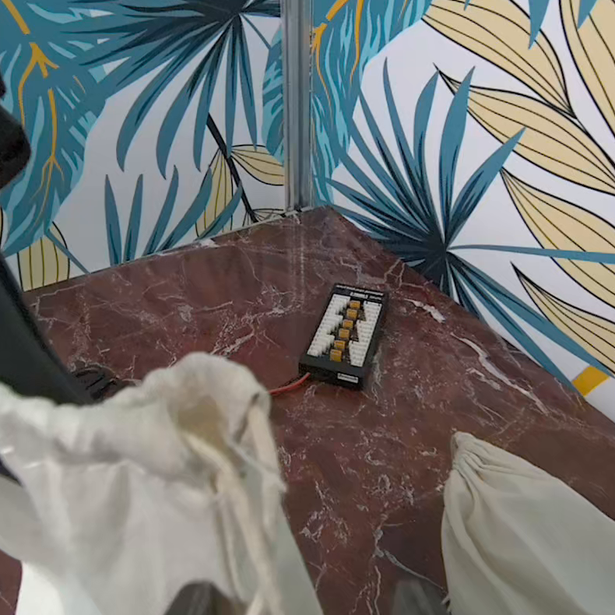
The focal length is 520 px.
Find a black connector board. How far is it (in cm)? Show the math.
Position in the image: (339, 354)
Endpoints: (316, 327), (376, 344)
Apparent size = √((376 - 316)² + (344 - 327)²) = 62 px
Actual size ≈ 6.8 cm
Distance = focal length · actual size / apparent size = 520 · 6.8 / 62 = 57.0 cm
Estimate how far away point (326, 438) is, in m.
0.481
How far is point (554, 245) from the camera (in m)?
0.509
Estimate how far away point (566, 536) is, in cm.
27.7
